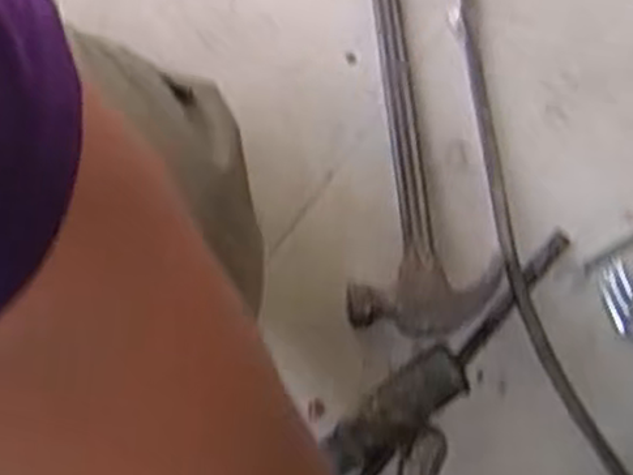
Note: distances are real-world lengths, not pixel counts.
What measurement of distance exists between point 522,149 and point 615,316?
0.469 feet

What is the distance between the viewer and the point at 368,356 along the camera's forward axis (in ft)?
2.246

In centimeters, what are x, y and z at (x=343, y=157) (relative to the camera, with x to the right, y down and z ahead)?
(2.1, -6.4, 71.2)

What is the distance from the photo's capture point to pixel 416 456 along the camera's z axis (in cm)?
67.9

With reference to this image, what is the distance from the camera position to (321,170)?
0.715m

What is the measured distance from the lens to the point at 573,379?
69.6 centimetres

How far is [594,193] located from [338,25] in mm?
239

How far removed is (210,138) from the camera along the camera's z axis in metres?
0.361

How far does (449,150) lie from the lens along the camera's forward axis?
0.716 m

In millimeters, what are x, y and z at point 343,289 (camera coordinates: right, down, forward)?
(20, 38, 696)

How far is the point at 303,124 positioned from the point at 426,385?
0.723 ft

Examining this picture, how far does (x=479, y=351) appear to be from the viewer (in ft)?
2.306

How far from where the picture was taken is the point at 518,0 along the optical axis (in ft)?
2.420

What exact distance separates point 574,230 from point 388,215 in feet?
0.476

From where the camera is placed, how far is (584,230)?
721 millimetres

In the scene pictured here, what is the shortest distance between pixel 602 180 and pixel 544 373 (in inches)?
6.23

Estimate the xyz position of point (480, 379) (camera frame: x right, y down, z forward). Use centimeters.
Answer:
(12.1, 10.4, 70.3)

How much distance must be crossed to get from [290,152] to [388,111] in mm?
84
